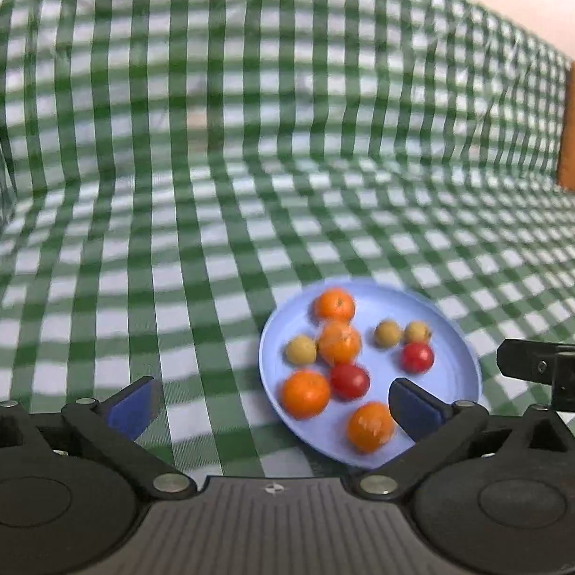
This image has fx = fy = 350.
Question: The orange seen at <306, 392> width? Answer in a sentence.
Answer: To fit around the orange seen at <306, 392>, the fingers should spread 4 cm.

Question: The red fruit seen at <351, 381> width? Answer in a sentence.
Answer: To fit around the red fruit seen at <351, 381>, the fingers should spread 3 cm.

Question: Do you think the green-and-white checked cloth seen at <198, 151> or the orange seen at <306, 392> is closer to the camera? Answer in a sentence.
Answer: Out of the green-and-white checked cloth seen at <198, 151> and the orange seen at <306, 392>, closest to the camera is the orange.

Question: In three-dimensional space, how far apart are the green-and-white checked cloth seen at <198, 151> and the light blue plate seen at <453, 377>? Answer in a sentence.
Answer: The green-and-white checked cloth seen at <198, 151> and the light blue plate seen at <453, 377> are 50 cm apart.

